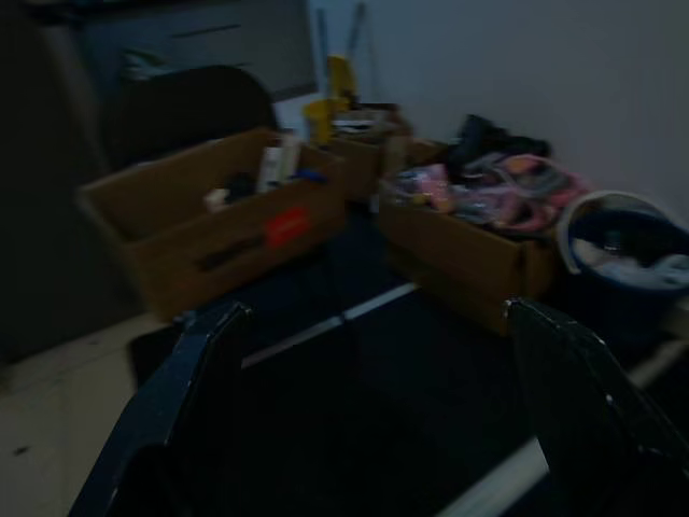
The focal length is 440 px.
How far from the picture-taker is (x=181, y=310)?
2.882ft

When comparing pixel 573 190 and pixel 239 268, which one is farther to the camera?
pixel 573 190

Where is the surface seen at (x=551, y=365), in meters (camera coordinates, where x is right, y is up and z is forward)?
(0.041, -0.022, 0.088)

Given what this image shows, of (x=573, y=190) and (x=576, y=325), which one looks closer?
(x=576, y=325)

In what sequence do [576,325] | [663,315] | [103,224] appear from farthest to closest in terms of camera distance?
[663,315] > [103,224] > [576,325]

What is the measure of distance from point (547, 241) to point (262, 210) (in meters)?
0.687

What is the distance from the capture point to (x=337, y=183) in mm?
982

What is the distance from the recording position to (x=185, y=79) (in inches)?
43.07

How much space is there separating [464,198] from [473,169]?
15.7 centimetres

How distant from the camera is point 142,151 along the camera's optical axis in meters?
1.096

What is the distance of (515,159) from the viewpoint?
1.217 metres

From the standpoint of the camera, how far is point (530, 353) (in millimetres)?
99

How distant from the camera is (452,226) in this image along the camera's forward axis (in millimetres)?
1197

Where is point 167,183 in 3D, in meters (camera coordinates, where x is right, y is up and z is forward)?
(-0.441, 0.182, 1.079)

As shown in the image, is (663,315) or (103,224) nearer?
(103,224)

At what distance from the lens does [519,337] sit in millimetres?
107

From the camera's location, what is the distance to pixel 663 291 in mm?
954

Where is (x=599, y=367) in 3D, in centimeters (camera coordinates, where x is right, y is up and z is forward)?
(4.4, -1.9, 7.7)

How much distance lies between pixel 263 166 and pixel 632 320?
3.331 feet

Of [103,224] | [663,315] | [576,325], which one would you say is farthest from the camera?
[663,315]

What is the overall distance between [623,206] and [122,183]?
127.6cm

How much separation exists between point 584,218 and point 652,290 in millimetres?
276

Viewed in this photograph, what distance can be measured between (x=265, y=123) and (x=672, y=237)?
107.3 cm
